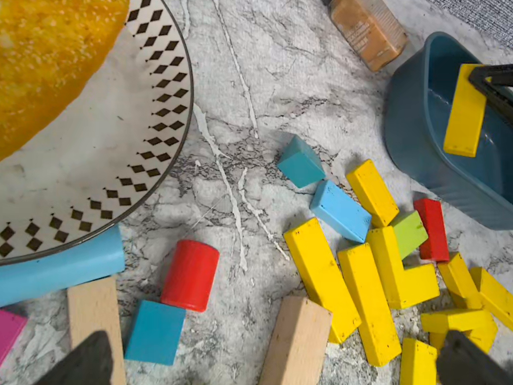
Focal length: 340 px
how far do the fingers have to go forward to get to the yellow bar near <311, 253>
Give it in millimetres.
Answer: 144
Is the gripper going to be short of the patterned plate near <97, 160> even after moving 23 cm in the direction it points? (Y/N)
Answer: N.
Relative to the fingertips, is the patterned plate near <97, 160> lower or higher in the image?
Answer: Higher.
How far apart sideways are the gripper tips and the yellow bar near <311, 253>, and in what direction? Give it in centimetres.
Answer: 3.3 right
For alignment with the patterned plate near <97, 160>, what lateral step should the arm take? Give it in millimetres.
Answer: 109 left
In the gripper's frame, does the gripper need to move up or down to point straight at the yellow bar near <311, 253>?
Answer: down
